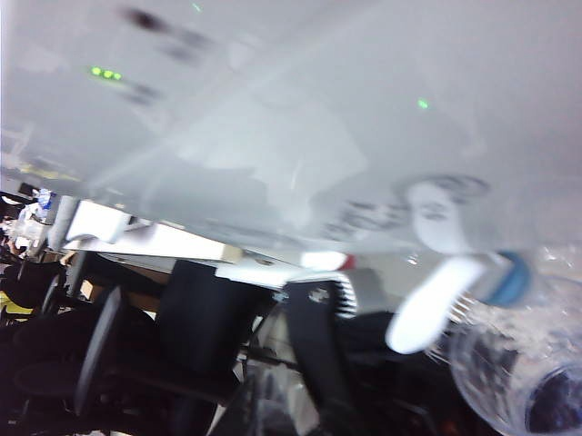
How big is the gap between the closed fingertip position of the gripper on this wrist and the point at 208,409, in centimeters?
105.4

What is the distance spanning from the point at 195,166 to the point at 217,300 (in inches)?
37.65

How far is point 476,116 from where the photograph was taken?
7.0cm

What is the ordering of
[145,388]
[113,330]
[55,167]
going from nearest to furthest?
1. [55,167]
2. [113,330]
3. [145,388]

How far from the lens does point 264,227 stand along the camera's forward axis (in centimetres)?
19.1

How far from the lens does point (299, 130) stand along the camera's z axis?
3.48 inches

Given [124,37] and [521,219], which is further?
[521,219]

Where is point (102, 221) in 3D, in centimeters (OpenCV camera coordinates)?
(-33.2, 0.8, 71.1)

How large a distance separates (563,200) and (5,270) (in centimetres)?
365.5

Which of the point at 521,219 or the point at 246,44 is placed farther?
the point at 521,219

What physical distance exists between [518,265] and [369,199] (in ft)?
0.296

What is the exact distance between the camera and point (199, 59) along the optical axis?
0.239 feet

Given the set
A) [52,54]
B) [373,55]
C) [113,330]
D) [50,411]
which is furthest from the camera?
[50,411]

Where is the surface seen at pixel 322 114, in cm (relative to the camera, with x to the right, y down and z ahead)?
(0.5, -2.0, 8.1)

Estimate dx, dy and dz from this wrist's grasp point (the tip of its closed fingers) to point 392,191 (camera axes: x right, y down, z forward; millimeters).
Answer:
(34, -44, 13)

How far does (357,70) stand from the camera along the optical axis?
0.066m

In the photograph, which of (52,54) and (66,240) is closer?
(52,54)

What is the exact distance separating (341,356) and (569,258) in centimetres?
11.0

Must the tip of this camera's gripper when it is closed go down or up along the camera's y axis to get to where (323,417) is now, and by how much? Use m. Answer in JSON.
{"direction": "down", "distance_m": 0.071}

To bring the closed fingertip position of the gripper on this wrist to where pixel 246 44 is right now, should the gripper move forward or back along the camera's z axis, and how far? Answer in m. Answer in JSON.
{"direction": "back", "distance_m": 0.030}

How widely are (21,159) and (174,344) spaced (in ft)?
3.376

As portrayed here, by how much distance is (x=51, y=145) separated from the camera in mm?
148

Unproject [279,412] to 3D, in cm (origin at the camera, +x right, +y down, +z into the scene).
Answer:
(-0.3, 3.8, 8.0)

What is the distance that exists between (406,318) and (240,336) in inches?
37.53

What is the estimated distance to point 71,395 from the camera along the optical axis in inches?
33.93

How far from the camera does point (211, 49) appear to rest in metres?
0.069

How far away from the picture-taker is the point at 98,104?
0.103 meters
